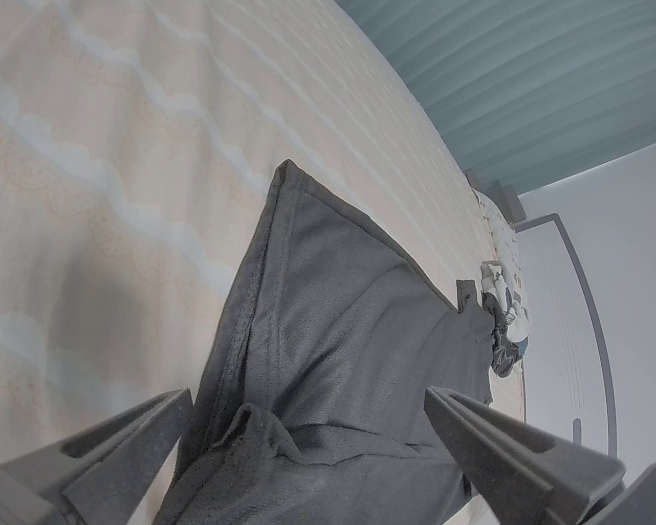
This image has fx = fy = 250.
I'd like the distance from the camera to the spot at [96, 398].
2.6 in
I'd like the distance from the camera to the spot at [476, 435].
2.3 in
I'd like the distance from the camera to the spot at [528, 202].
61.8 in
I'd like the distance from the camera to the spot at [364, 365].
7.2 in
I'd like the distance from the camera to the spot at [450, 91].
45.0 in
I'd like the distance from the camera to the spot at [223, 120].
6.2 in
